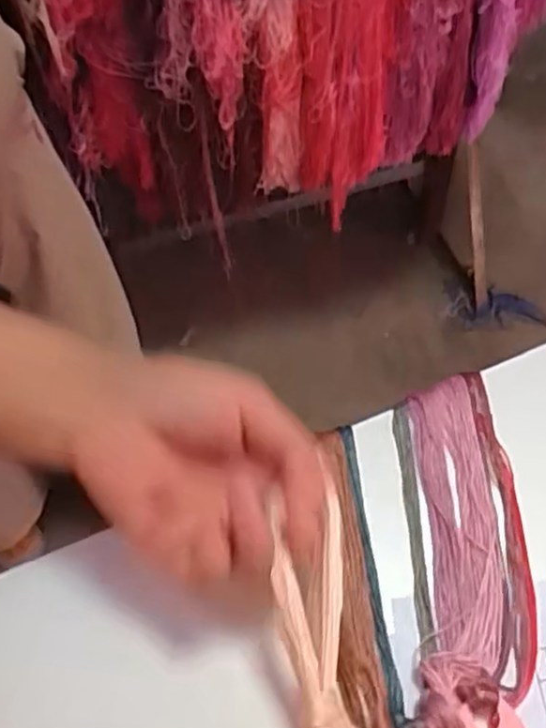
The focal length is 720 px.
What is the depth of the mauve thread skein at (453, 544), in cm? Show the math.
Endpoints: (451, 378), (488, 677)
Real size ≈ 15.2 cm
Apparent size = sqrt((488 - 451)^2 + (677 - 378)^2) = 301 px
Distance from the camera = focal length * real size / apparent size = 720 * 15.2 / 301 = 36.4 cm
